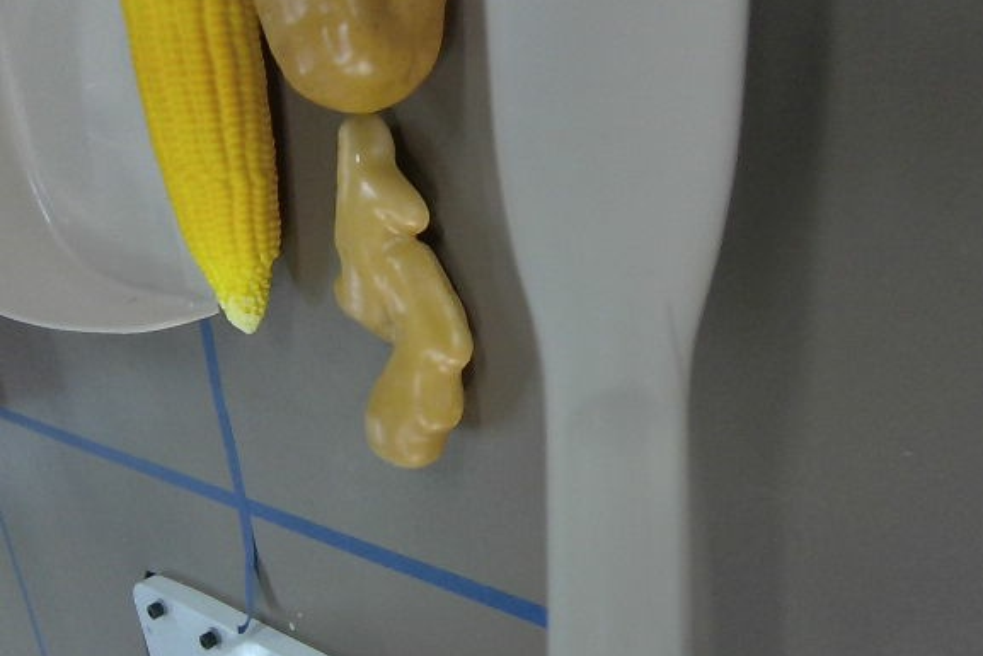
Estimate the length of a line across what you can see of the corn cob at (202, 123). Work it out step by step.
Real size ≈ 4.5 cm
Edges: (150, 134), (267, 111)
Size in pixels = sqrt((267 - 150)^2 + (134 - 111)^2) = 119 px
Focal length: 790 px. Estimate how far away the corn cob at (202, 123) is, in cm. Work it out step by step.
Depth = focal length * real size / size in pixels = 790 * 4.5 / 119 = 29.9 cm
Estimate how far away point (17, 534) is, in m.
0.68
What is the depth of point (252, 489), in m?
0.43
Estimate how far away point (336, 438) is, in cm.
37.1
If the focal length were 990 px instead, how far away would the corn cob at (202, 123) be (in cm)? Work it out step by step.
Depth = focal length * real size / size in pixels = 990 * 4.5 / 119 = 37.4 cm
